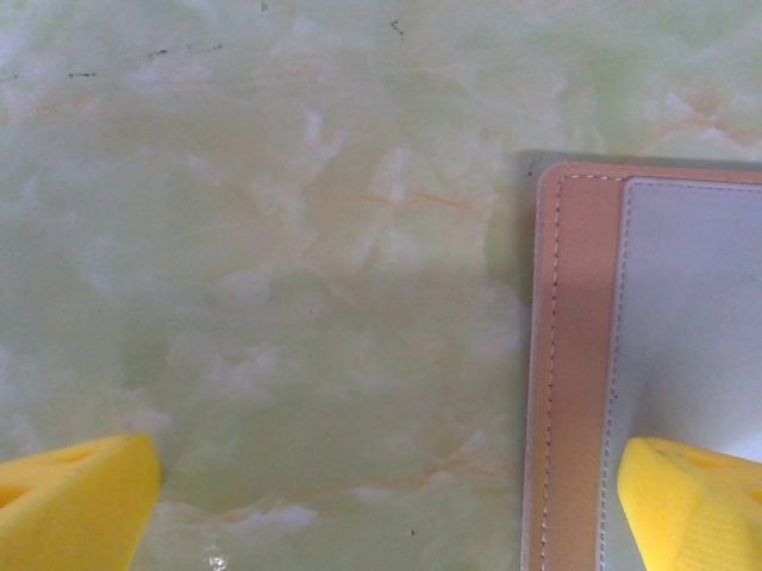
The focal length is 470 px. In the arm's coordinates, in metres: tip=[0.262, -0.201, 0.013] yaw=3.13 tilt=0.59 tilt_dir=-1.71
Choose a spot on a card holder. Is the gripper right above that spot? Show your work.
Card holder: pixel (647, 314)
Going straight down, the gripper lands at: (385, 428)
Gap right in the image ~ 0.055 m
Gap up in the image ~ 0.024 m
Image right, in the arm's axes = (cos(yaw), sin(yaw)) = (cos(3.13), sin(3.13)) = (-1.000, 0.012)
Image up, in the arm's axes = (-sin(yaw), cos(yaw)) = (-0.012, -1.000)
Move = gap right * image right + gap up * image up = 0.055 * (-1.000, 0.012) + 0.024 * (-0.012, -1.000) = (-0.055, -0.023) m
Goal = tip + move = (0.262, -0.201) + (-0.055, -0.023) = (0.207, -0.224) m
Distance to move = sqrt((-0.055)**2 + (-0.023)**2) = 0.060 m
Lined up (within 0.02 m)? 0.060 >= 0.02, so no
